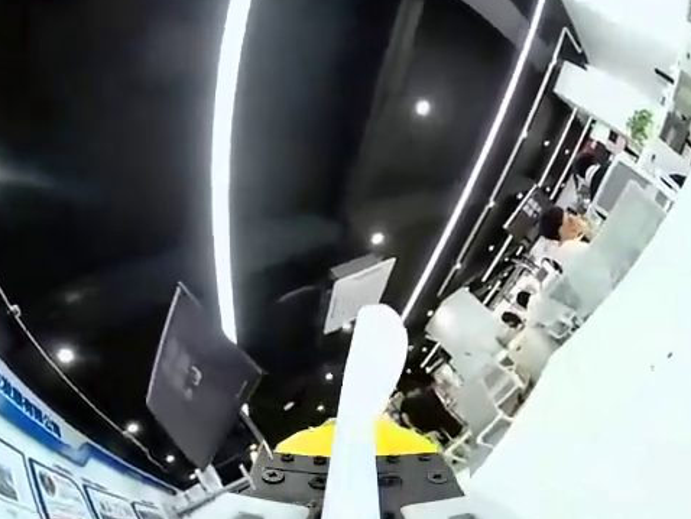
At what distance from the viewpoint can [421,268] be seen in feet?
16.034

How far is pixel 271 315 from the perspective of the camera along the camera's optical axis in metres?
3.426

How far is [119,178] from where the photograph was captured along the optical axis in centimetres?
163.4

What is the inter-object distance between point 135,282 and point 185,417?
1854 mm

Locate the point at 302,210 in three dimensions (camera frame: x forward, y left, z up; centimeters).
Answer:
(282.1, 39.9, 46.4)

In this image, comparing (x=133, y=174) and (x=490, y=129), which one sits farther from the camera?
(x=490, y=129)

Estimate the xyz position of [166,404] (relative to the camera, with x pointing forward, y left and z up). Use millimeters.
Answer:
(838, 628, -485)

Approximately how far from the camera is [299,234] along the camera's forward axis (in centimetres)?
298.2

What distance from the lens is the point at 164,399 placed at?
84.3 cm

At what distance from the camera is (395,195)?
345.2 cm

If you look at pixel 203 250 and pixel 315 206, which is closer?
pixel 203 250

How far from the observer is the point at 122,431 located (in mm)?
2697

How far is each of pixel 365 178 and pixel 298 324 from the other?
78.48 inches

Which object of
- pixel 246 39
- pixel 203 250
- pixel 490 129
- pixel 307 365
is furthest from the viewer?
pixel 307 365

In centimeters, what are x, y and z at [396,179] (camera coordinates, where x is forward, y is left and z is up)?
(330.6, -56.7, 89.7)

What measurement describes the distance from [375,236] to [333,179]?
3.605ft

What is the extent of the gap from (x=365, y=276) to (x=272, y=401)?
2.744 meters

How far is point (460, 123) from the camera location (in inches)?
129.34

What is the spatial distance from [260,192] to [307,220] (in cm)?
61.6

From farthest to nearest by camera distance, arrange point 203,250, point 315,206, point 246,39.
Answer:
point 315,206
point 203,250
point 246,39

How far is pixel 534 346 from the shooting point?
2.859 m

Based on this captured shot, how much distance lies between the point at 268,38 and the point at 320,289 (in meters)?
2.788
